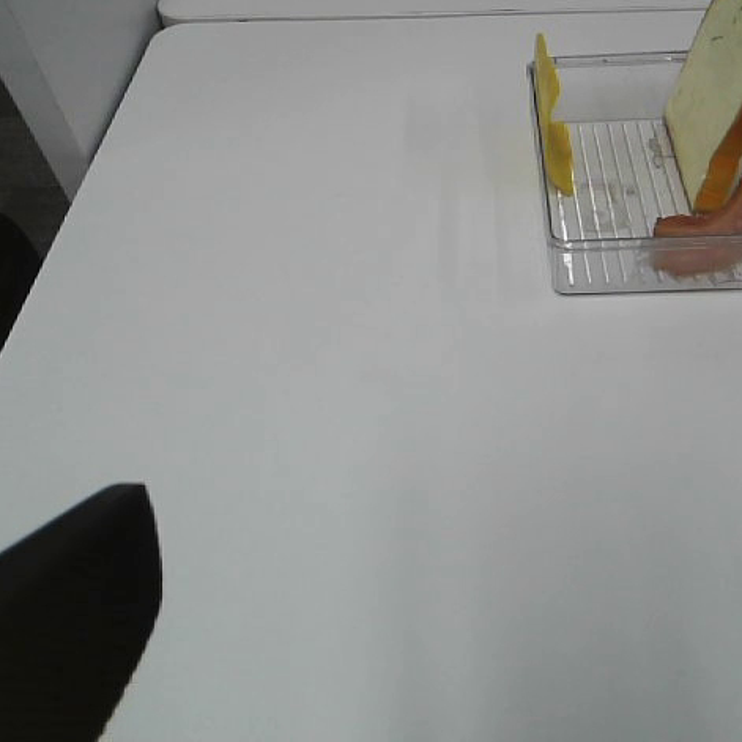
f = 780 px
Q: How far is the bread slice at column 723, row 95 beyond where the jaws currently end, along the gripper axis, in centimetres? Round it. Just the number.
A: 40
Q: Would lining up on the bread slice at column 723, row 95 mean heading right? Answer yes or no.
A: yes
